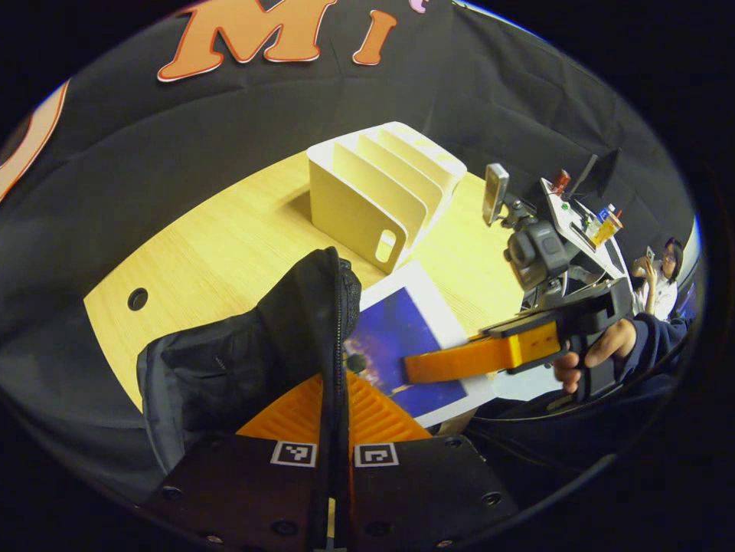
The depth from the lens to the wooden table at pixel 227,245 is 43.1 centimetres.
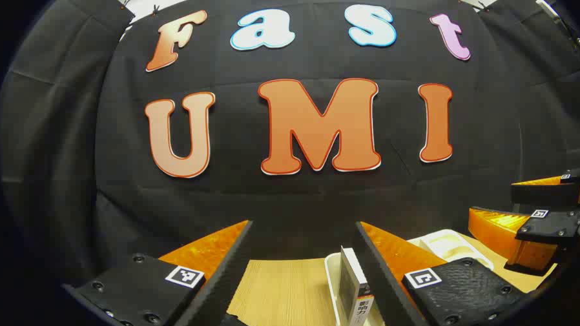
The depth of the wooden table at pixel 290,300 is 47.3 centimetres.
